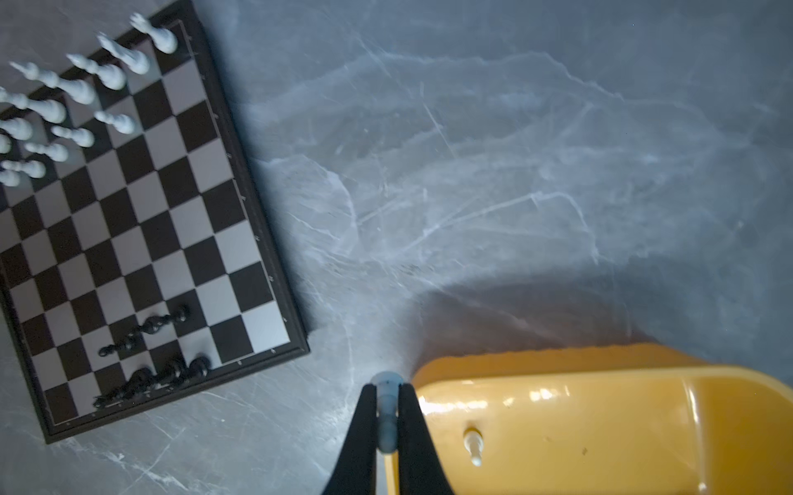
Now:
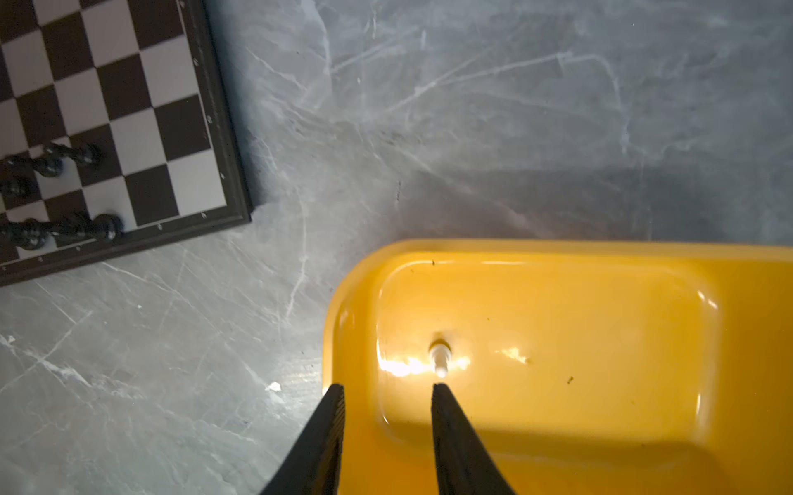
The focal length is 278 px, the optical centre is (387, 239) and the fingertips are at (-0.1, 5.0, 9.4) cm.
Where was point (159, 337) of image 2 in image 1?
[240, 444]
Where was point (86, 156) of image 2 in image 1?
[181, 317]
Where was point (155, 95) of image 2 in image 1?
[228, 265]
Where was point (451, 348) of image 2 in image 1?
[482, 434]
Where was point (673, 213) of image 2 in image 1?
[644, 306]
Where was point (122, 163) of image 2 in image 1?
[206, 317]
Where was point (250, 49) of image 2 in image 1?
[292, 214]
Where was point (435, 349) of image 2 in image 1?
[468, 436]
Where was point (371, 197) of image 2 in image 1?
[399, 316]
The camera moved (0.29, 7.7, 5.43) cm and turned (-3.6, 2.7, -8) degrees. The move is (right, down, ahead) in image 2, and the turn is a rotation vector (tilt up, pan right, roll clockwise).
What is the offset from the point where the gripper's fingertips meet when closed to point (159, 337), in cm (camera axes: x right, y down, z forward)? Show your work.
Same point in image 1: (240, 444)
Lens distortion: small, but non-square pixels can throw off triangulation
Depth by eye ≈ 22.7 cm
Right of the camera ≈ -18.6 cm
Down from the camera ≈ 7.5 cm
From the fingertips = (right, down, depth) − fingertips = (-18.6, 7.5, 22.7) − (-0.1, 5.0, 9.4) = (-18.5, 2.5, 13.3) cm
If I closed now, would that point be between the fingertips? no
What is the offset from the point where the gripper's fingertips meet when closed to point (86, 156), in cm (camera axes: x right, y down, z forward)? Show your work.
Same point in image 1: (181, 317)
Lens distortion: small, but non-square pixels can throw off triangulation
Depth by eye ≈ 19.1 cm
Right of the camera ≈ -20.7 cm
Down from the camera ≈ -5.3 cm
From the fingertips = (right, down, depth) − fingertips = (-20.7, -5.3, 19.1) − (-0.1, 5.0, 9.4) = (-20.6, -10.3, 9.7) cm
If I closed now, would that point be between the fingertips? no
